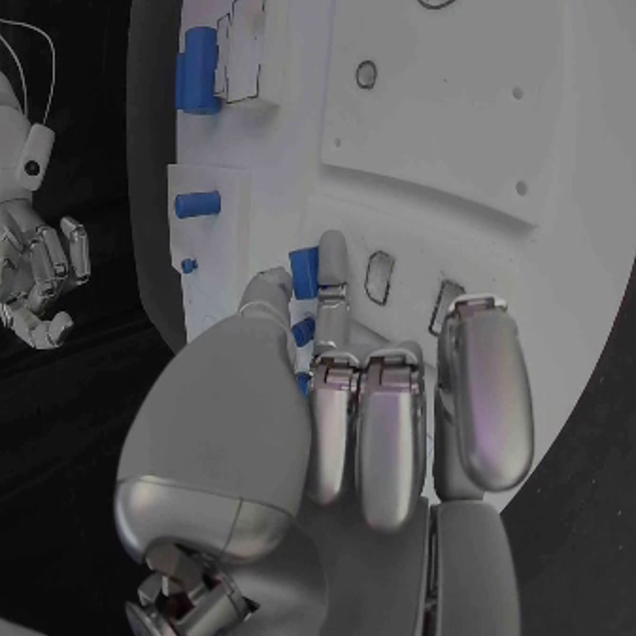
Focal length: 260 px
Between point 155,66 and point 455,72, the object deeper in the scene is point 155,66.
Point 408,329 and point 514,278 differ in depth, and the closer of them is point 514,278.
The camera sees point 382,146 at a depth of eleven centimetres.
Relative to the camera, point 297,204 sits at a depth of fourteen centimetres.
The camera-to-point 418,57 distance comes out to nine centimetres.
